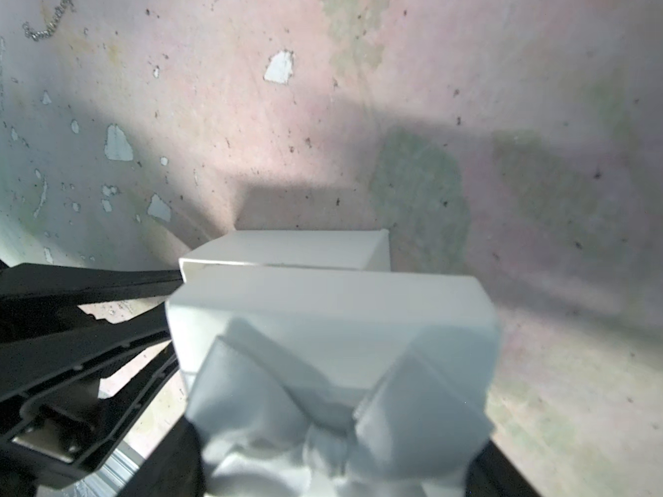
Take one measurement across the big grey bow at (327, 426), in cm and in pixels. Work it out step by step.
True span ≈ 6.1 cm
Endpoints: (188, 419), (488, 435)
Span in the image = √((488 - 188)² + (435 - 419)²) = 300 px
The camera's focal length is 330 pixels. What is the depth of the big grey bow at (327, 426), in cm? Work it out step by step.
Distance = focal length × true span / span in the image = 330 × 6.1 / 300 = 6.7 cm
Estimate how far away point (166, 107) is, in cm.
14.7
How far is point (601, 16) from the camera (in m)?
0.080
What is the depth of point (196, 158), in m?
0.149
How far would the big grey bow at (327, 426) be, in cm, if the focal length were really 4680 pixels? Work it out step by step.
Distance = focal length × true span / span in the image = 4680 × 6.1 / 300 = 95.2 cm
